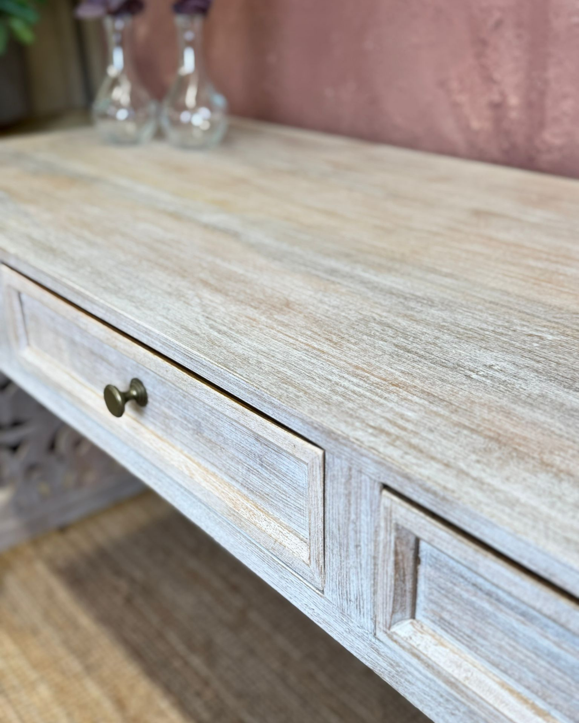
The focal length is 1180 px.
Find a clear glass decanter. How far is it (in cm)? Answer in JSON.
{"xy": [192, 93], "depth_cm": 129.7}
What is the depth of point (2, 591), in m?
1.413
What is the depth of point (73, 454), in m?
1.510
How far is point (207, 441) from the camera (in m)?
0.892
